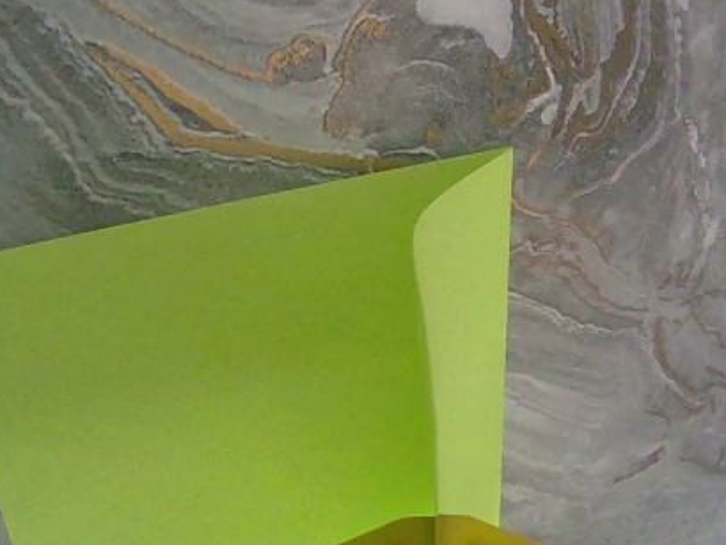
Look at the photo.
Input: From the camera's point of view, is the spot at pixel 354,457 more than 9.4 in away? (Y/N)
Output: N
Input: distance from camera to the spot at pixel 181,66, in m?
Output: 0.094 m
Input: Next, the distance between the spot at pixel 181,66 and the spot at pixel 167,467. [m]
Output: 0.058 m
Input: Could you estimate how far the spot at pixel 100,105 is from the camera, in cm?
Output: 9.1 cm
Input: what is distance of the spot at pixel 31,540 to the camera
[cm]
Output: 10.3 cm
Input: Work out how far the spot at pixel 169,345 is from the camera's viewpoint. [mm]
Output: 100 mm
